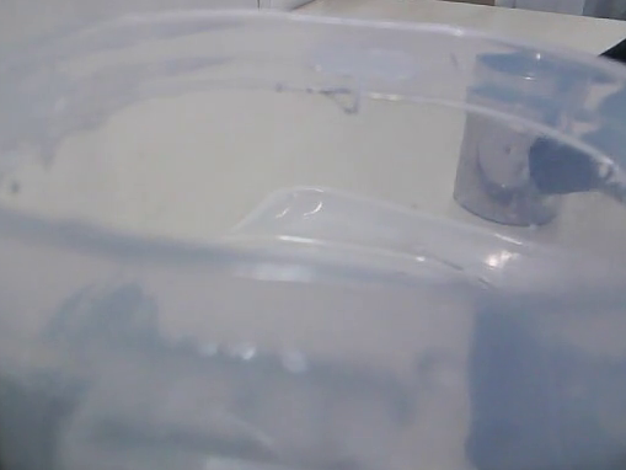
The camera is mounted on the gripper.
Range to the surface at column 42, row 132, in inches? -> Somewhere near 18.4 in.
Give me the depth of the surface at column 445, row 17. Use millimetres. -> About 804 mm.
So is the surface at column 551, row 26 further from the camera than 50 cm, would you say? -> yes
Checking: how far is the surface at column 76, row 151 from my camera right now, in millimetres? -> Maybe 441 mm.
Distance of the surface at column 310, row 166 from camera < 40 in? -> yes
